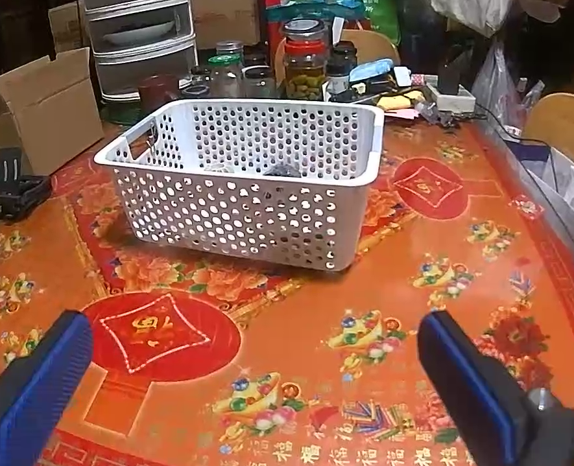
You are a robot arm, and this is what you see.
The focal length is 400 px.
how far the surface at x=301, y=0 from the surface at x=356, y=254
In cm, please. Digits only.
108.9

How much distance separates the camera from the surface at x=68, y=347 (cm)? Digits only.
9.1

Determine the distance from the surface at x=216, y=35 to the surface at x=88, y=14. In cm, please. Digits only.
54.5

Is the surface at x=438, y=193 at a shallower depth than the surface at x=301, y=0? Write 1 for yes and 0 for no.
1

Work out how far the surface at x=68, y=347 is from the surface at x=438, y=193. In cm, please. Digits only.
55.9

